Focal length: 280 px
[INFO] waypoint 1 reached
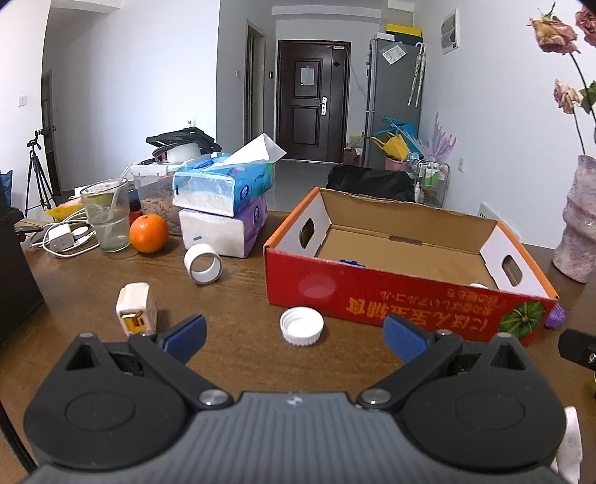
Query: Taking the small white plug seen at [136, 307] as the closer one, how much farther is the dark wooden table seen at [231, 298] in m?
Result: My estimate is 0.08 m.
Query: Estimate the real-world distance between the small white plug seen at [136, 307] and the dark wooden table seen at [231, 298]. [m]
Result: Somewhere around 0.11 m.
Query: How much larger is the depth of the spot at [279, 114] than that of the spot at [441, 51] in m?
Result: My estimate is 2.59 m.
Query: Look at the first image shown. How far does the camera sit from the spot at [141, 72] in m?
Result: It's roughly 2.15 m from the lens.
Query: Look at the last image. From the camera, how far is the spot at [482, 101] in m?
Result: The camera is 1.16 m from the spot at [482, 101].
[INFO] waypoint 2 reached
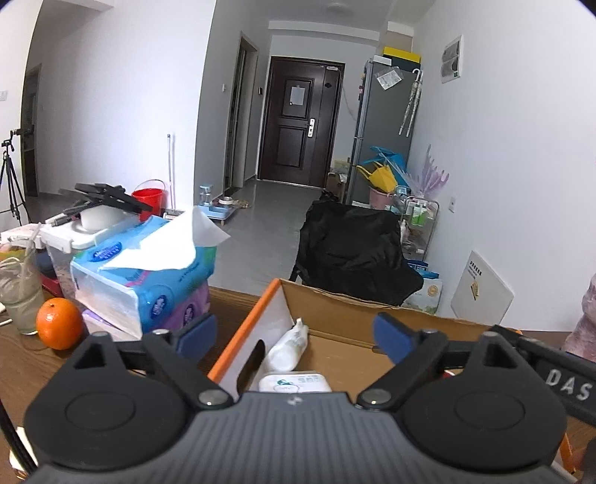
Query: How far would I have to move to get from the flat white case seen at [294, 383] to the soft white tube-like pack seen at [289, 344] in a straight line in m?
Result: About 0.06 m.
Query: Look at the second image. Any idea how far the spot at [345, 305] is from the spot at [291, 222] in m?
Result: Estimated: 2.60 m.
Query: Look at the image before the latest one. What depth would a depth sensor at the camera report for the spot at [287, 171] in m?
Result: About 3.93 m.
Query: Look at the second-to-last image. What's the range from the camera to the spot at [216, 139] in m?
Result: I'd estimate 2.49 m.
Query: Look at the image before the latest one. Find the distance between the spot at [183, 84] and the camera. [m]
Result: It's 2.21 m away.
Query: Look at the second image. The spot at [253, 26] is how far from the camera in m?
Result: Maybe 2.74 m.
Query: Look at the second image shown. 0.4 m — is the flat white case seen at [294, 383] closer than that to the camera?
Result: Yes.
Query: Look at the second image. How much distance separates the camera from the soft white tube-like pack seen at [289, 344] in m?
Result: Maybe 0.28 m.
